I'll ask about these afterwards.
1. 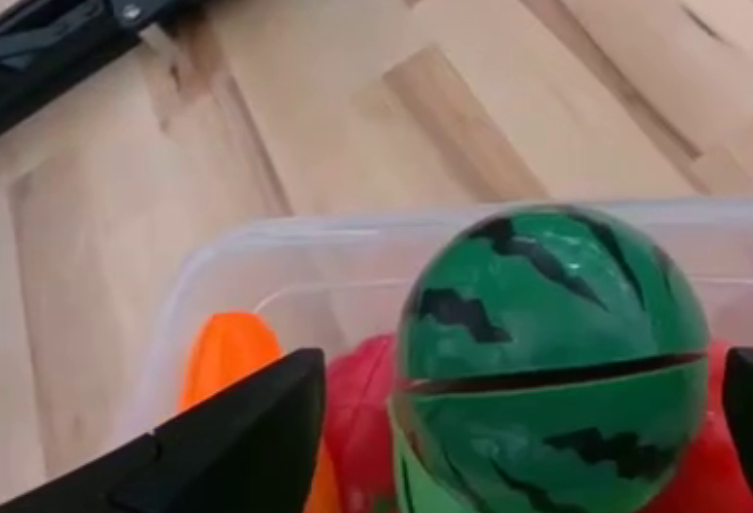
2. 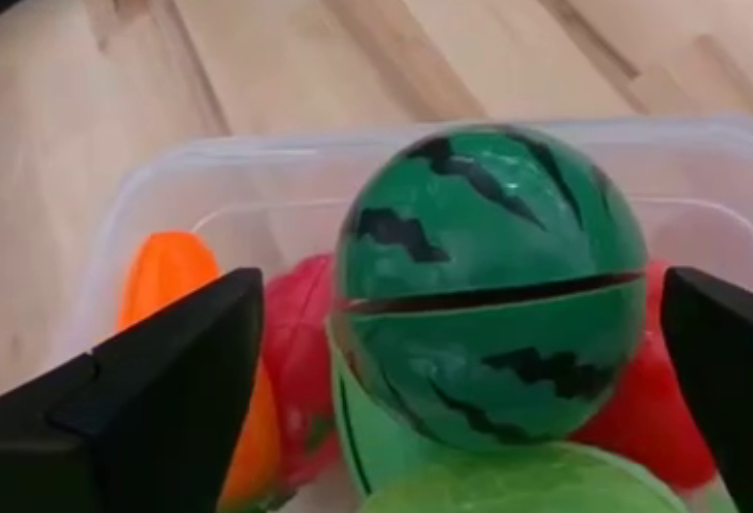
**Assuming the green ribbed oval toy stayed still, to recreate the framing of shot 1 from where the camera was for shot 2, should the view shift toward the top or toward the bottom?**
toward the top

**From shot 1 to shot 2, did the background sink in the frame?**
no

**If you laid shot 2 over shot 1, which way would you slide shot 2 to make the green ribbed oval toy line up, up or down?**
down

